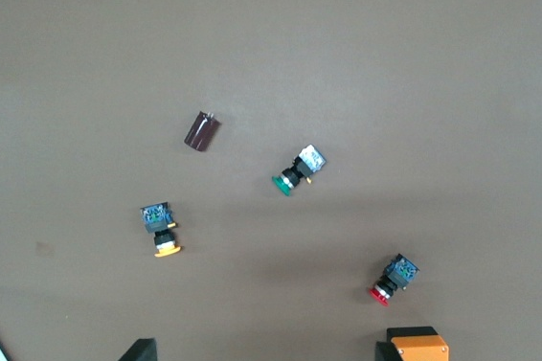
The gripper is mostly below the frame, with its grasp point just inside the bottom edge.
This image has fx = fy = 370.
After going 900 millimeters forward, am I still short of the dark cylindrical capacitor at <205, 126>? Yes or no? No.
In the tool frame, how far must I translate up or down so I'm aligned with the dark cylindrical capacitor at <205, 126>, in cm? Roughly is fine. Go 14 centimeters up.
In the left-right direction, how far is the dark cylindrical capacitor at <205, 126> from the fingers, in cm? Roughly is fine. It's 11 centimeters to the left.
